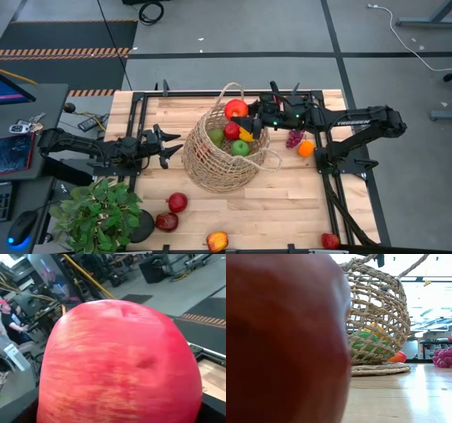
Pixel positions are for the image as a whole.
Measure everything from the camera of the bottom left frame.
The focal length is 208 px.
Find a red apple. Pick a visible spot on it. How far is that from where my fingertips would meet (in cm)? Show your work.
Where the fingertips would meet: at (115, 390), depth ≈ 10.9 cm
Red apple: at (119, 380), depth ≈ 6.8 cm
Forward = object depth - fingertip depth = 6.8 - 10.9 = -4.1 cm
Right of the fingertips ≈ -0.3 cm
Down from the fingertips ≈ -1.0 cm
Straight-line distance = √(forward² + right² + down²) = √((-4.1)² + (-0.3)² + (-1.0)²) = 4.2 cm
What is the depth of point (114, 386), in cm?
6.8
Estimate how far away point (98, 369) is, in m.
0.069
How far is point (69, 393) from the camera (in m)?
0.070
